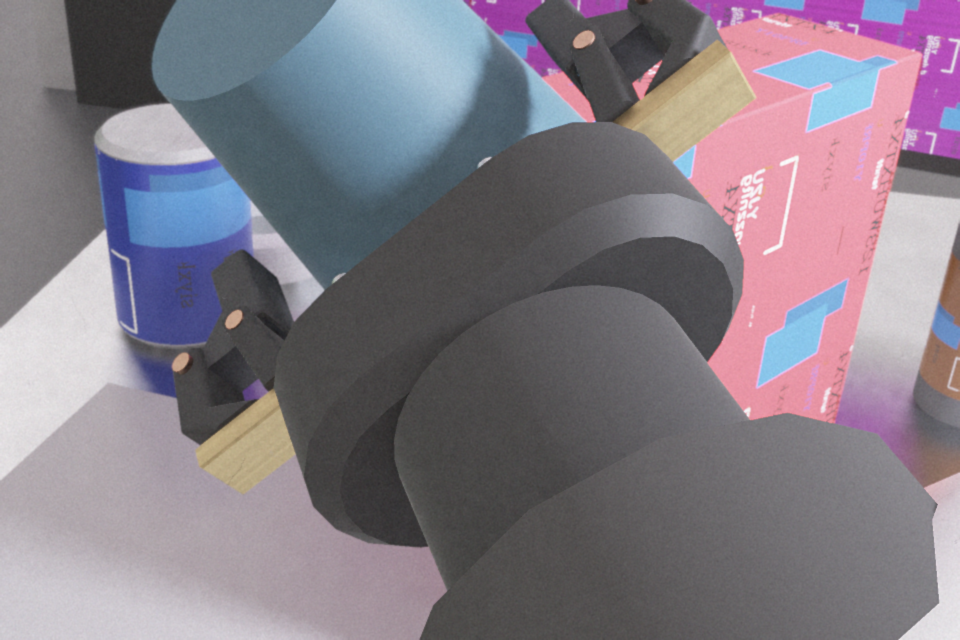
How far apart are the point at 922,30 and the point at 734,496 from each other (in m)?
0.591

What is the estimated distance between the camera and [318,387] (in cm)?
20.0

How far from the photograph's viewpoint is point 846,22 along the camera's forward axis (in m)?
0.670

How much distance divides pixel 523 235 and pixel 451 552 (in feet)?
0.170

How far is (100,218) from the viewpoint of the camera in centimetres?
278.5

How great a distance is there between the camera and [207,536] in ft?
1.623

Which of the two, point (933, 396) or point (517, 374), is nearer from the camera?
point (517, 374)

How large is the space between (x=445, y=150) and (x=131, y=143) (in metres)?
0.370

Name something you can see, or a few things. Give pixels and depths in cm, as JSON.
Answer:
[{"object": "can", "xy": [166, 225], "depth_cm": 58.1}]

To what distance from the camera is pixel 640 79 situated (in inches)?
14.51

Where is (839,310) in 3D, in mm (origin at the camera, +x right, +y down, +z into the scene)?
(134, -4, 444)

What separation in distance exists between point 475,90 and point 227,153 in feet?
0.173

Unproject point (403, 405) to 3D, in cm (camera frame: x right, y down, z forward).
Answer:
(-1.3, 1.4, 19.5)

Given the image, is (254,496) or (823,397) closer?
(823,397)

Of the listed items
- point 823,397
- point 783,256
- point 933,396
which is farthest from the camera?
point 933,396

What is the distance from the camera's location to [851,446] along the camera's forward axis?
151mm

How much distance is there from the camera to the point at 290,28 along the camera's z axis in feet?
0.745

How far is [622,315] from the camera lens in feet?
0.602
